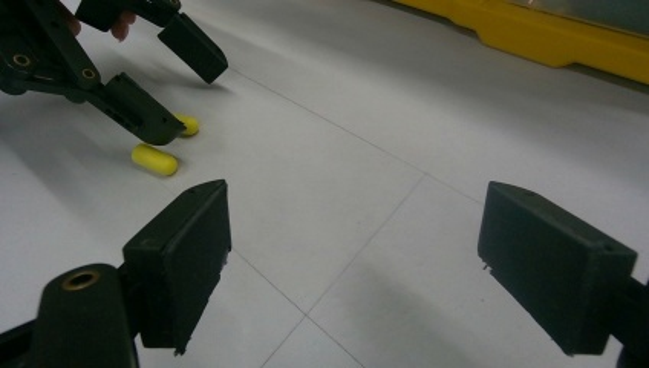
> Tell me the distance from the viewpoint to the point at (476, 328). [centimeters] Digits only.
13.0
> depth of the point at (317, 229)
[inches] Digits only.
6.3
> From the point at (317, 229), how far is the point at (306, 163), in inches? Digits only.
1.7
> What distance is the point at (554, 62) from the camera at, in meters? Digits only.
0.213
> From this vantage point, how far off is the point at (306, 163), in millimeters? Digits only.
186
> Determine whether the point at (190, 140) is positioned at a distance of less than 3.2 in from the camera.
no
